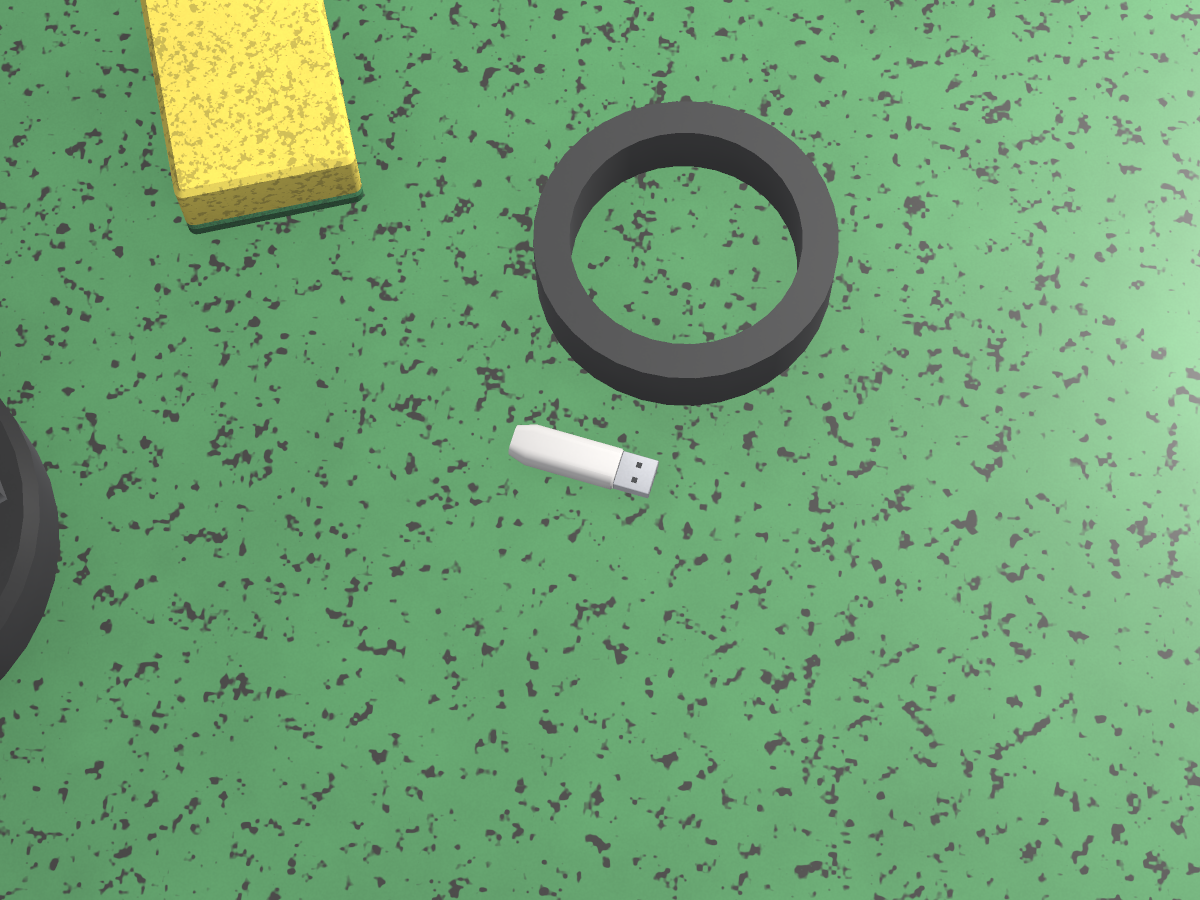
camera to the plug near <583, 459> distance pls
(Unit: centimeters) 74.8 centimeters
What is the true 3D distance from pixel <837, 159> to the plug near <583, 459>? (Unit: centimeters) 14.1 centimeters
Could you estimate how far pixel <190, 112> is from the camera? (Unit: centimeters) 76.8 centimeters
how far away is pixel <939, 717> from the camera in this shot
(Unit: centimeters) 72.6 centimeters
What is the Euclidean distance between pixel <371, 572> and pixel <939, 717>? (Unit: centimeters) 18.5 centimeters
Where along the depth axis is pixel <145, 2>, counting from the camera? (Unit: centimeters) 78.3 centimeters
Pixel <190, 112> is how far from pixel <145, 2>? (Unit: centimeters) 4.6 centimeters
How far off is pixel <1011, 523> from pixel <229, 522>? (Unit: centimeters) 25.2 centimeters
